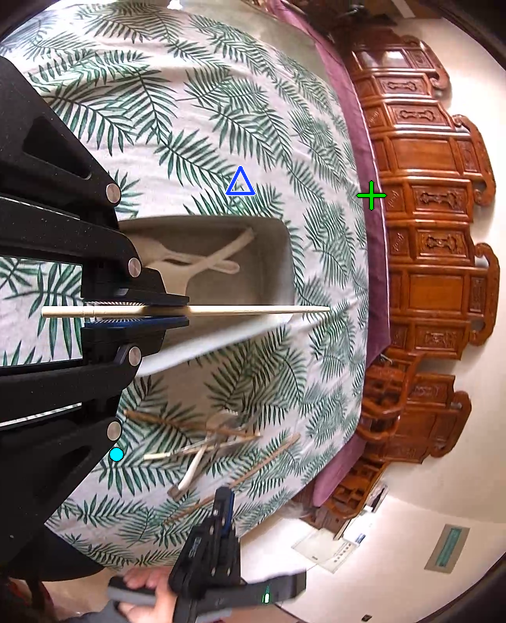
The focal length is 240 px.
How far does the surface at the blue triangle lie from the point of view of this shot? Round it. I'd say 0.27 m.
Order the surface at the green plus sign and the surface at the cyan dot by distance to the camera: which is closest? I'd say the surface at the cyan dot.
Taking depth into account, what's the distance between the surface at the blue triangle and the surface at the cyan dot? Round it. Around 0.37 m, point to point.
